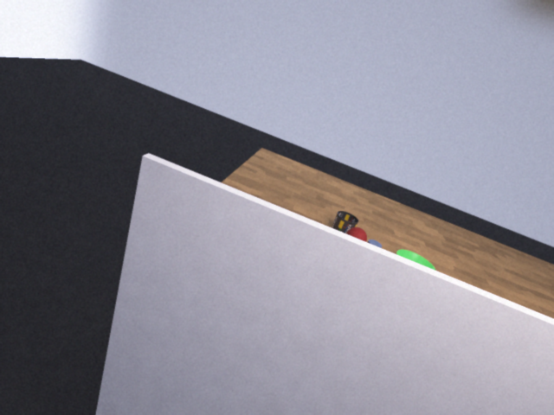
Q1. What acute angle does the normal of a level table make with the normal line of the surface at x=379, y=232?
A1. approx. 0°

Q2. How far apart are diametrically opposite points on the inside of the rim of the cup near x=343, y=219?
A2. approx. 0.073 m

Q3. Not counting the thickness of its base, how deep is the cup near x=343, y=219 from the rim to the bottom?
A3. approx. 0.061 m

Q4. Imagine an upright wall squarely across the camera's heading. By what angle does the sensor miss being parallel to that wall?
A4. approx. 24°

